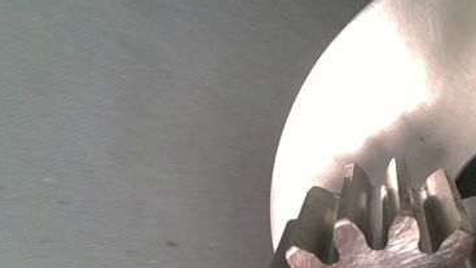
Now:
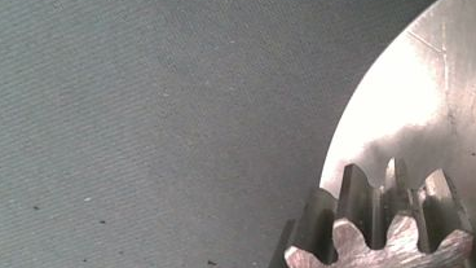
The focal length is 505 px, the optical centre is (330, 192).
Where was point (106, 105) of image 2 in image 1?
[66, 86]
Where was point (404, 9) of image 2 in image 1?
out of view
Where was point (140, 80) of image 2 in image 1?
[99, 62]
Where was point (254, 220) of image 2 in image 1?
[212, 202]
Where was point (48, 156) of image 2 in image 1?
[7, 135]
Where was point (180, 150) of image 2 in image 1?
[139, 132]
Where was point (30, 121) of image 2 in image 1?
out of view
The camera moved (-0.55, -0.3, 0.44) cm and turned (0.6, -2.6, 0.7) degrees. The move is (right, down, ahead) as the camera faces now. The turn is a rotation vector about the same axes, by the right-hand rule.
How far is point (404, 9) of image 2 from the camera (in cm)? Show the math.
Same point in image 1: out of view, so can't triangulate
Estimated depth ≈ 11.1 cm
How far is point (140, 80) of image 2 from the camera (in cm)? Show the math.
Same point in image 1: (99, 62)
Lens distortion: small
Without the rotation = (99, 62) rotated by (-0.6, 2.6, -0.7) degrees = (125, 73)
Parallax in x = 125 - 140 = -15 px
Pixels from centre = 125 - 330 = -205 px
Depth = (focal length × move right - pixels from centre × move ahead) / parallax = (505 × (-0.55) - (-205) × 0.44) / (-15) = (-277.75 - (-90.2)) / (-15) = -187.55 / (-15) = 12.5 cm
